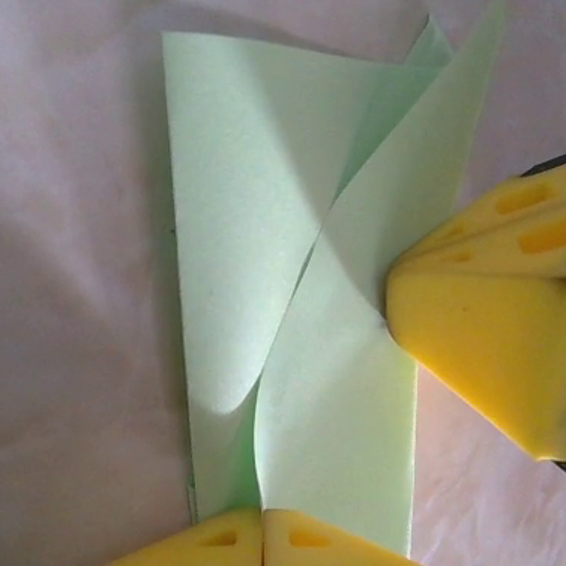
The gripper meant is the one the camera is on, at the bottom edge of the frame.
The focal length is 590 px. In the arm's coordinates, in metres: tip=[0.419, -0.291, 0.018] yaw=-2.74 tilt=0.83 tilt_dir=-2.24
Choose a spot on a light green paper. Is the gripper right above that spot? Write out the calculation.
Light green paper: at (275, 125)
Going straight down, the gripper lands at: (248, 533)
Offset right in the image ~ 0.003 m
Offset up in the image ~ 0.065 m
Image right, in the arm's axes = (cos(yaw), sin(yaw)) = (cos(-2.74), sin(-2.74)) = (-0.920, -0.391)
Image up, in the arm's axes = (-sin(yaw), cos(yaw)) = (0.391, -0.920)
Move = offset right * image right + offset up * image up = 0.003 * (-0.920, -0.391) + 0.065 * (0.391, -0.920) = (0.023, -0.061) m
New position = tip + move = (0.419, -0.291) + (0.023, -0.061) = (0.442, -0.352) m
Distance to move = sqrt(0.023**2 + (-0.061)**2) = 0.065 m
Lined up (within 0.02 m)? 0.065 >= 0.02, so no
